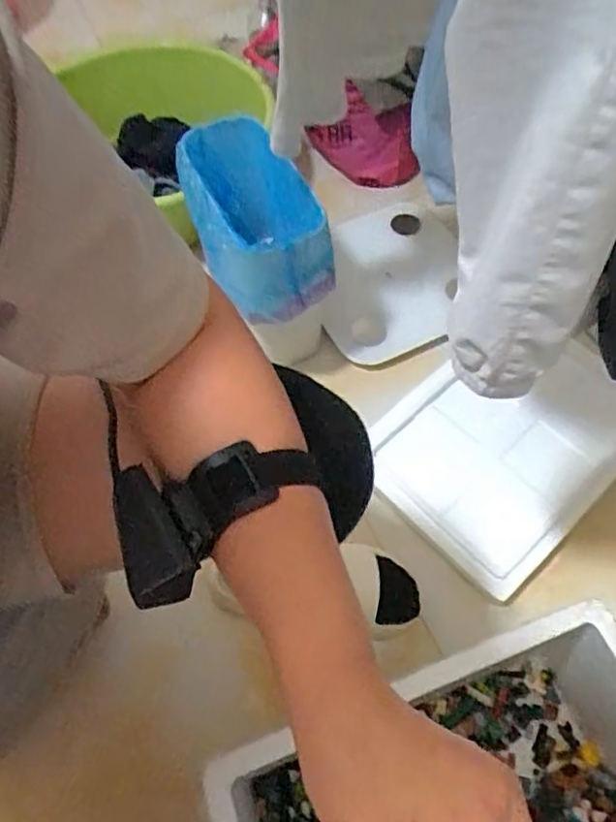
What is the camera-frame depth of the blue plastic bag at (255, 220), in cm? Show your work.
Opposite edges: (225, 118), (292, 319)
True span across the line of sight ≈ 29.8 cm
Span in the image = √((292 − 225)² + (319 − 118)²) = 212 px
Focal length ≈ 620 px
Depth = focal length × true span / span in the image = 620 × 29.8 / 212 = 87.2 cm
